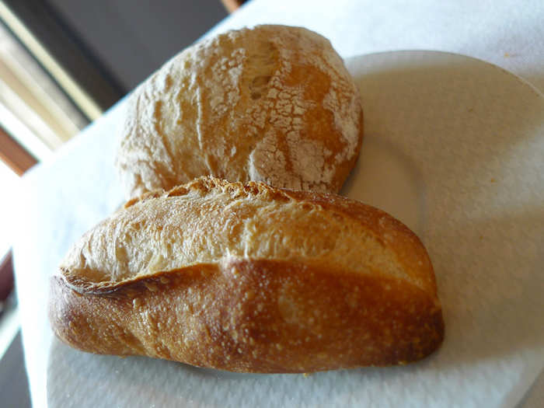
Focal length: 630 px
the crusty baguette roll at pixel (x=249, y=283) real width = 0.074 m
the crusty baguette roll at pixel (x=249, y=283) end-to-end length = 0.150 m
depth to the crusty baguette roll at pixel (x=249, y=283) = 0.241 m
